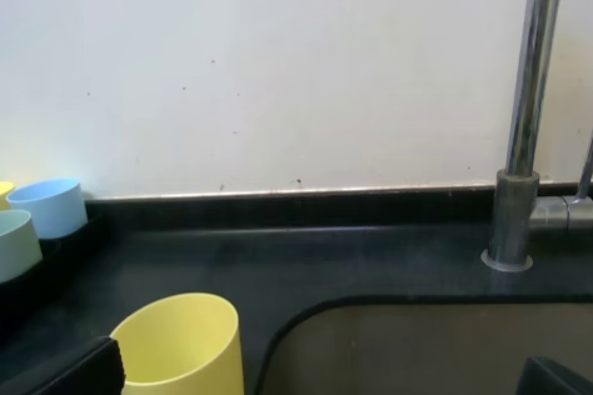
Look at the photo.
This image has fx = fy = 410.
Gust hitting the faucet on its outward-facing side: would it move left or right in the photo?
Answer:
left
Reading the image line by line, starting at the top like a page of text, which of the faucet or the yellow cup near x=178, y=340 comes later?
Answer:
the yellow cup
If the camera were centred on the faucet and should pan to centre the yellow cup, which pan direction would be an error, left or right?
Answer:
right
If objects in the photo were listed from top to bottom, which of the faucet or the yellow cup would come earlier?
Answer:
the faucet
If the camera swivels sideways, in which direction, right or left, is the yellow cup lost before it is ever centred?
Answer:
right
